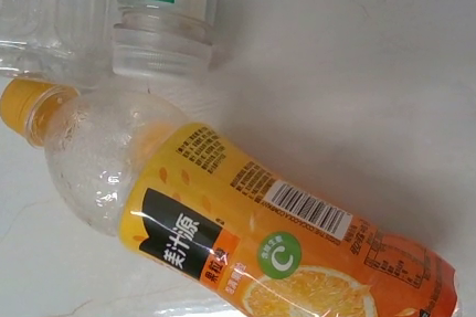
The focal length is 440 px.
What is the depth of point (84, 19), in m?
0.199
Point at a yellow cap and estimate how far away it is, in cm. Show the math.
Pixel: (23, 96)
Endpoints: (13, 130), (48, 83)
Size in pixels = √((48 − 13)² + (130 − 83)²) = 59 px
Actual size ≈ 2.7 cm
Distance from the camera = focal length × actual size ÷ size in pixels = 440 × 2.7 ÷ 59 = 20.1 cm
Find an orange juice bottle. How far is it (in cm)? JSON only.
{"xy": [355, 295], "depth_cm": 15.2}
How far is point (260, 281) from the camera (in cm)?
15.7
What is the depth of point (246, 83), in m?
0.207
